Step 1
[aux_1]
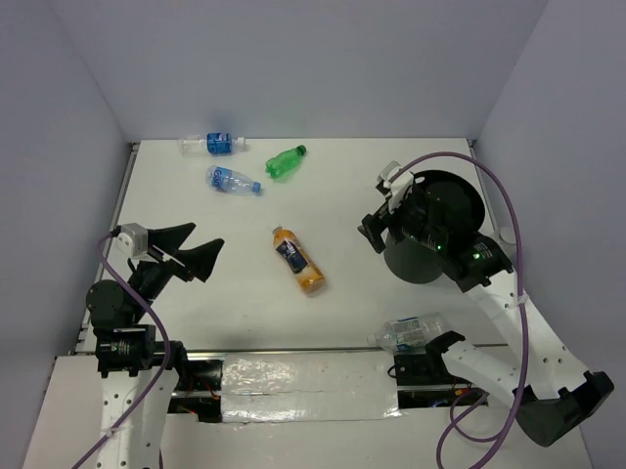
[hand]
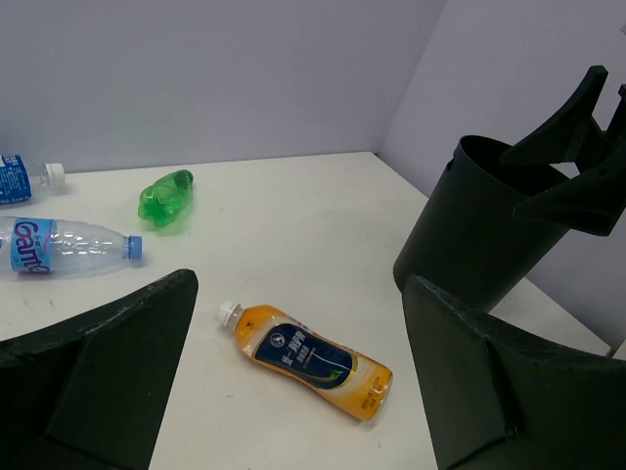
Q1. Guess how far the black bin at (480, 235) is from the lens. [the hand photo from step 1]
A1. That's 52.0 centimeters.

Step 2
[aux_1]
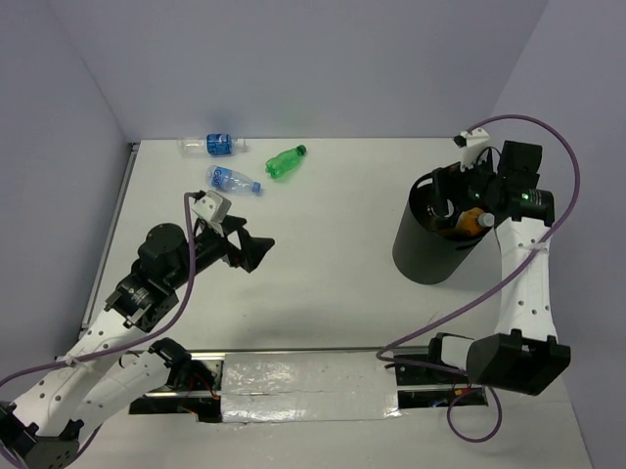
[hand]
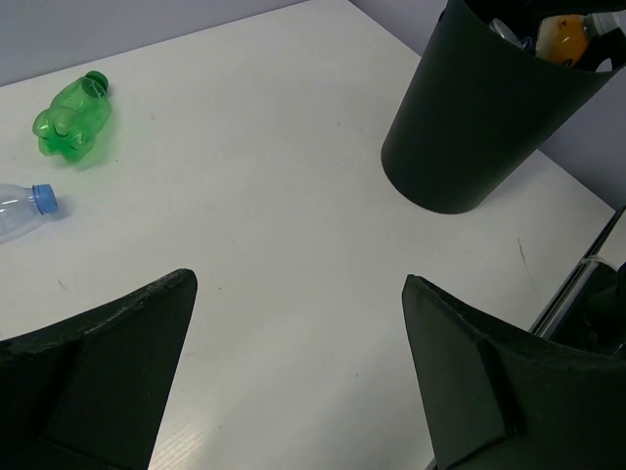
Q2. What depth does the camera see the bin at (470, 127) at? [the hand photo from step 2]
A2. I'd estimate 43.0 centimeters.

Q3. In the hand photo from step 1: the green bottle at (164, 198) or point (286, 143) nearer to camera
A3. The green bottle at (164, 198) is closer.

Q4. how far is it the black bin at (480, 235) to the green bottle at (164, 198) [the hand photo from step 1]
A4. Straight line: 44.6 centimeters.

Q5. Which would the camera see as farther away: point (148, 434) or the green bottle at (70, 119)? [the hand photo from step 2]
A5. That's the green bottle at (70, 119).

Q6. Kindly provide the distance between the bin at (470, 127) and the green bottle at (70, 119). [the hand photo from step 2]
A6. ~45.3 centimeters

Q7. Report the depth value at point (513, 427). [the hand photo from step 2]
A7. It's roughly 6.9 centimeters from the lens.

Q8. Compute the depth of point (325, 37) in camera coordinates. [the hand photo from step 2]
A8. Its depth is about 73.0 centimeters.

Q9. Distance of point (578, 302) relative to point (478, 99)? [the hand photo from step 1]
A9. Approximately 47.9 centimeters.

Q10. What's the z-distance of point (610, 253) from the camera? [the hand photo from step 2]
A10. Roughly 58.1 centimeters from the viewpoint.

